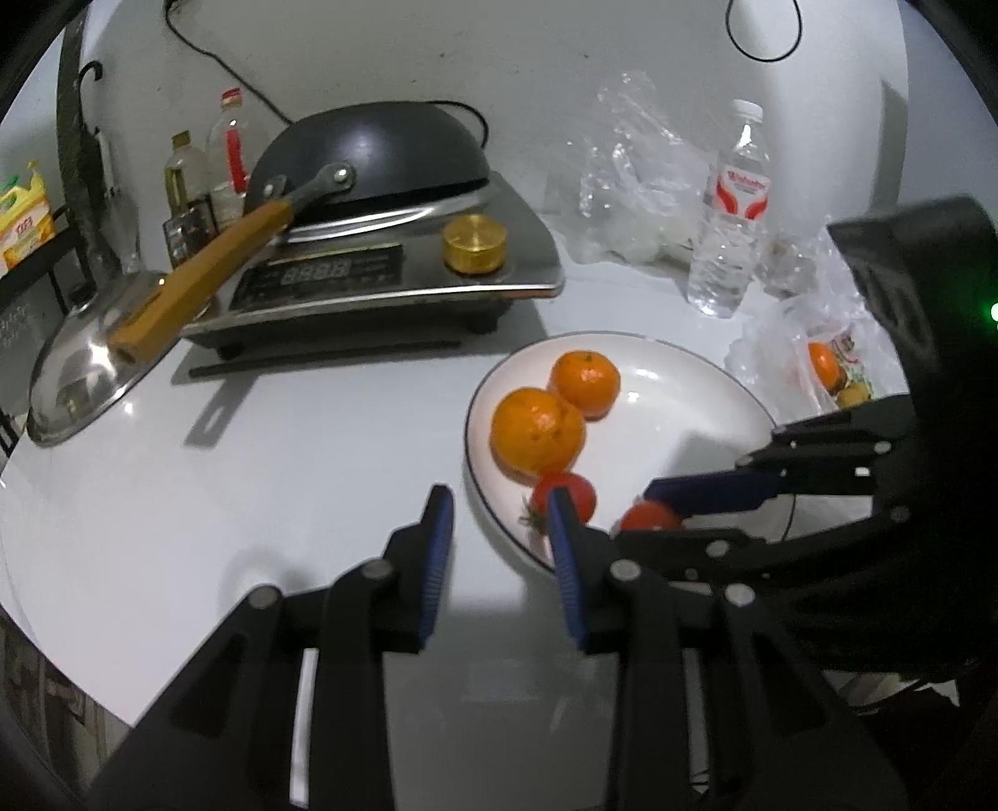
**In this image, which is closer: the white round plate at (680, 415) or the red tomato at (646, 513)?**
red tomato

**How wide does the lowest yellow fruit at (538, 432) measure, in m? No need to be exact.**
0.04

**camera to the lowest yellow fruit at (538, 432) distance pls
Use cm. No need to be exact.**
16

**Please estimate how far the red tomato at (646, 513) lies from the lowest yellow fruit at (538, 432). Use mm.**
57

